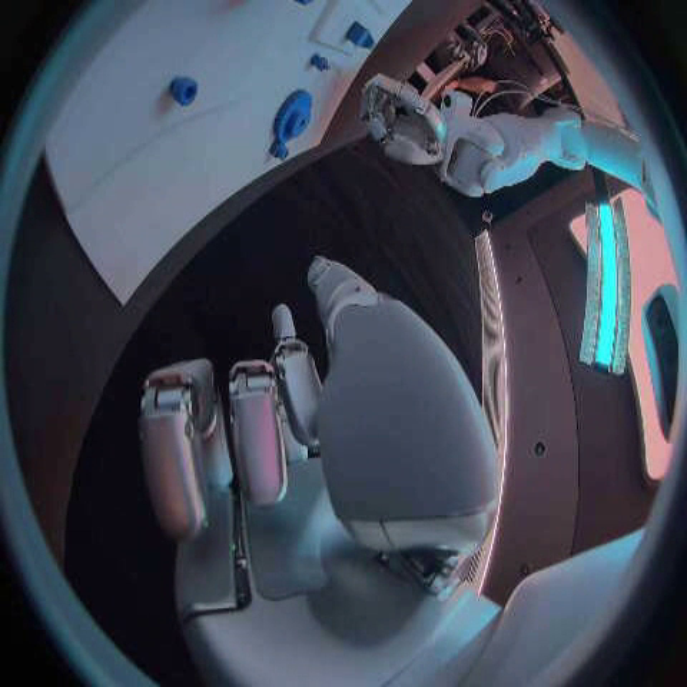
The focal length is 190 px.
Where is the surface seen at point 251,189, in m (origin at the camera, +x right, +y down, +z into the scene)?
(-0.144, -0.201, 0.257)

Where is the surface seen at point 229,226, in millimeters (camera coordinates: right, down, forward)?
(-166, -142, 244)

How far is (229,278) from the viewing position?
0.818ft

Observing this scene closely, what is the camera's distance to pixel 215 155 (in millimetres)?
125

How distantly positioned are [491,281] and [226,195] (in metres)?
2.791

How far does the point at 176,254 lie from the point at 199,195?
72mm

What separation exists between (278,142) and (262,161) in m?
0.030

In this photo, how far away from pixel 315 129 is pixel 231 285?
0.838 ft

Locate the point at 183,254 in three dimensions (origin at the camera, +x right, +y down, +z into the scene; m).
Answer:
(-0.199, -0.092, 0.189)

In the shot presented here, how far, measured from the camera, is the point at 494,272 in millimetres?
1957

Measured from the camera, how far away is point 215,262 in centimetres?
23.2

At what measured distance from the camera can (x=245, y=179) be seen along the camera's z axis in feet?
0.653

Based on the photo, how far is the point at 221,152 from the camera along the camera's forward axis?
0.129 metres

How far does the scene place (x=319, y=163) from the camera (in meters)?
0.390

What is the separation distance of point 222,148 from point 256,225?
15.5cm

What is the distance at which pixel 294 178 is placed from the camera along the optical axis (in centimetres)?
33.4

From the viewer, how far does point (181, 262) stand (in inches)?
7.45
